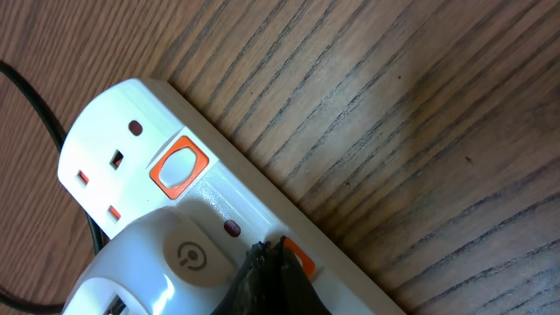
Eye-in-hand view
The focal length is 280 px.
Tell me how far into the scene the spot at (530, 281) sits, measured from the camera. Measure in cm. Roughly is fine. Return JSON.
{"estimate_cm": 10}
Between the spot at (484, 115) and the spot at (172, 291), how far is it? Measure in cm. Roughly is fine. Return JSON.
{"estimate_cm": 11}
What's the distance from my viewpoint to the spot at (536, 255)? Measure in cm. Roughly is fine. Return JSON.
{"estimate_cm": 9}
